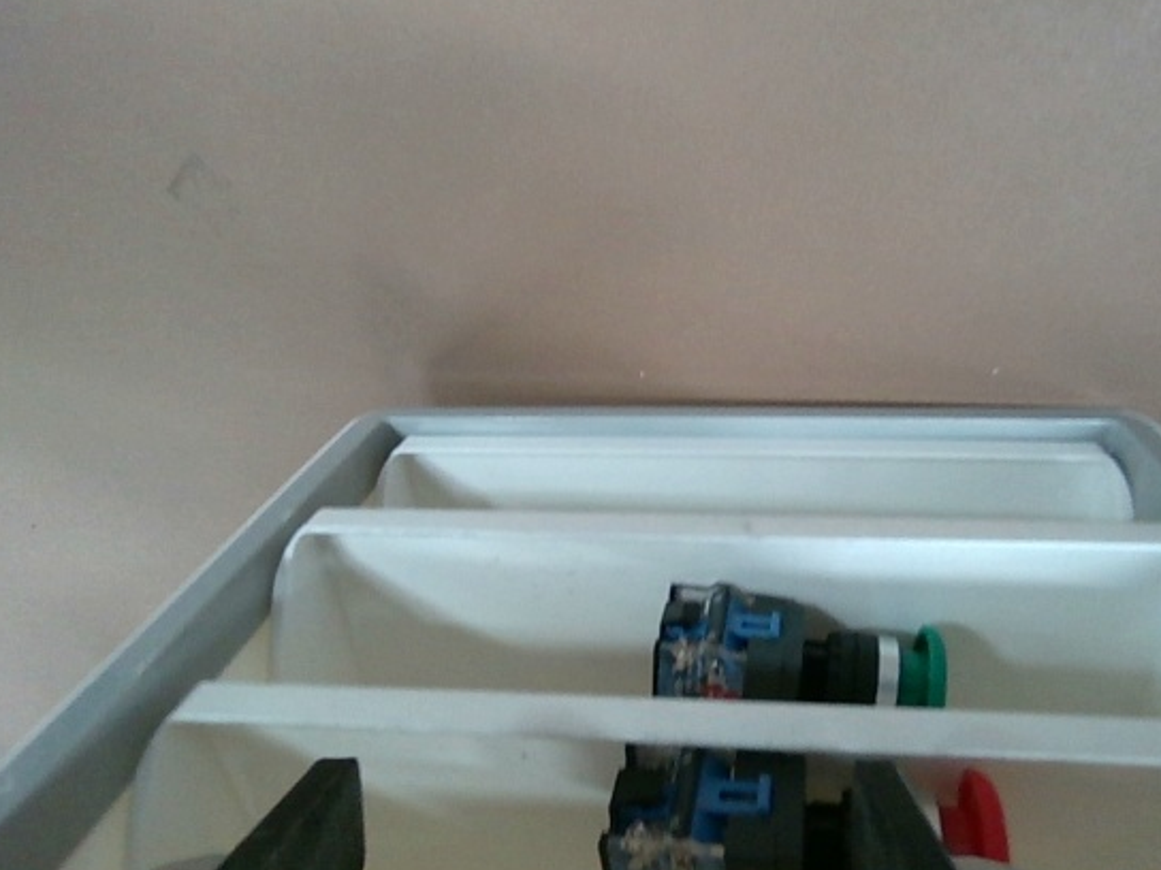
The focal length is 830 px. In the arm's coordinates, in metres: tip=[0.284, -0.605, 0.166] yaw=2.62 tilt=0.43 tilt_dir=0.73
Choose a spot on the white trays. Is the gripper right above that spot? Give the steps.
White trays: at (511, 591)
Where the gripper would land: (620, 769)
Error right in the image ~ -0.046 m
Error up in the image ~ -0.009 m (measured in the arm's xy plane; from this camera angle, the point appears above the landing spot)
Image right, in the arm's axes = (cos(yaw), sin(yaw)) = (cos(2.62), sin(2.62)) = (-0.867, 0.498)
Image up, in the arm's axes = (-sin(yaw), cos(yaw)) = (-0.498, -0.867)
Move = error right * image right + error up * image up = -0.046 * (-0.867, 0.498) + (-0.009) * (-0.498, -0.867) = (0.044, -0.015) m
Target = tip + move = (0.284, -0.605) + (0.044, -0.015) = (0.328, -0.620) m
Distance to move = sqrt(0.044**2 + (-0.015)**2) = 0.046 m
Lined up (within 0.02 m)? 0.046 >= 0.02, so no
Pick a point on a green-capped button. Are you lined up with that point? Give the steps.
Green-capped button: at (829, 662)
Where the gripper would land: (620, 769)
Error right in the image ~ 0.046 m
Error up in the image ~ -0.013 m (measured in the arm's xy plane; from this camera angle, the point appears above the landing spot)
Image right, in the arm's axes = (cos(yaw), sin(yaw)) = (cos(2.62), sin(2.62)) = (-0.867, 0.498)
Image up, in the arm's axes = (-sin(yaw), cos(yaw)) = (-0.498, -0.867)
Move = error right * image right + error up * image up = 0.046 * (-0.867, 0.498) + (-0.013) * (-0.498, -0.867) = (-0.033, 0.034) m
Target = tip + move = (0.284, -0.605) + (-0.033, 0.034) = (0.251, -0.571) m
Distance to move = sqrt((-0.033)**2 + 0.034**2) = 0.047 m
Lined up (within 0.02 m)? 0.047 >= 0.02, so no
